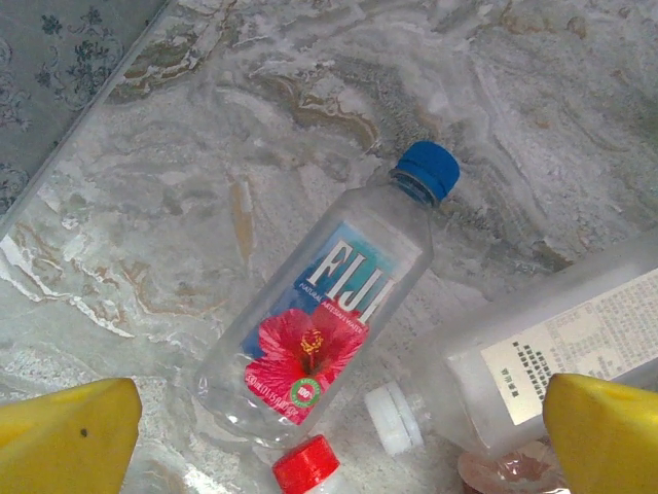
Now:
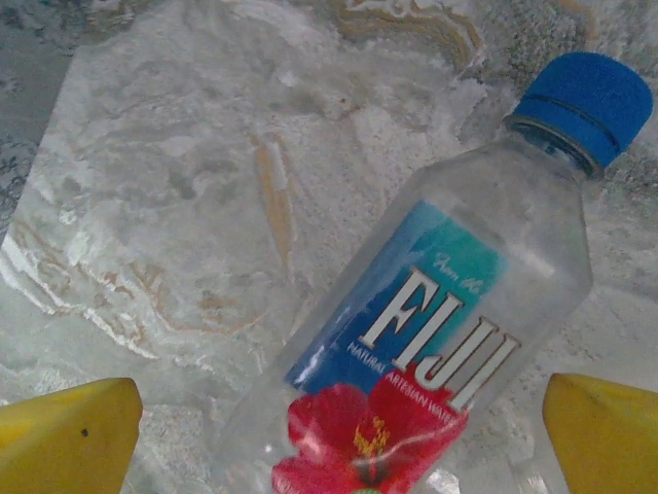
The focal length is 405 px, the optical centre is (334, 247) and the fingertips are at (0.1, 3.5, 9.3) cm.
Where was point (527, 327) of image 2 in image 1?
[400, 273]
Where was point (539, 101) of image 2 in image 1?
[407, 162]
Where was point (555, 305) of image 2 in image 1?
[415, 263]
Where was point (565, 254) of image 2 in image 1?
[420, 238]
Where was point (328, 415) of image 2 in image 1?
[285, 328]
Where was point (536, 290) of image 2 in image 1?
[404, 254]
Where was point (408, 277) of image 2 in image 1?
[336, 243]
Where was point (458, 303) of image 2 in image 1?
[363, 258]
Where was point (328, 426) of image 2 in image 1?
[285, 335]
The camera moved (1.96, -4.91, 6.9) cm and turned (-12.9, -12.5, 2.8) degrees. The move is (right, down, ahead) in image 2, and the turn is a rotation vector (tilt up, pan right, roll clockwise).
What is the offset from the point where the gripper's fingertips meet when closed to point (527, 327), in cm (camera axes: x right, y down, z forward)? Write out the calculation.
Match in image 1: (400, 273)
Lens distortion: small
With the camera's turn undone = (400, 273) rotated by (12.9, 12.5, -2.8) degrees = (496, 174)
Disparity in y = 174 - 327 = -153 px
Pixels from centre = 174 - 247 = -73 px
Depth = (focal length * move down - pixels from centre * move ahead) / disparity = (405 * (-4.91) - (-73) * 6.9) / (-153) = (-1988.55 - (-503.7)) / (-153) = -1484.85 / (-153) = 9.7 cm
Right of the camera = (x - centre x) * depth / focal length = (527 - 334) * 9.7 / 405 = 4.6 cm
Down from the camera = (y - centre y) * depth / focal length = (327 - 247) * 9.7 / 405 = 1.9 cm
From the fingertips = (right, down, depth) - fingertips = (4.6, 1.9, 9.7) - (0.1, 3.5, 9.3) = (4.5, -1.6, 0.4) cm
Between the fingers? maybe
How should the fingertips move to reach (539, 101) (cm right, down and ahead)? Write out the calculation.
Match in image 1: (407, 162)
Lens distortion: small
With the camera's turn undone = (407, 162) rotated by (12.9, 12.5, -2.8) degrees = (507, 43)
Disparity in y = 43 - 101 = -58 px
Pixels from centre = 43 - 247 = -204 px
Depth = (focal length * move down - pixels from centre * move ahead) / disparity = (405 * (-4.91) - (-204) * 6.9) / (-58) = (-1988.55 - (-1407.6)) / (-58) = -580.95 / (-58) = 10.0 cm
Right of the camera = (x - centre x) * depth / focal length = (539 - 334) * 10.0 / 405 = 5.1 cm
Down from the camera = (y - centre y) * depth / focal length = (101 - 247) * 10.0 / 405 = -3.6 cm
From the fingertips = (right, down, depth) - fingertips = (5.1, -3.6, 10.0) - (0.1, 3.5, 9.3) = (5.0, -7.1, 0.7) cm
Between the fingers? no
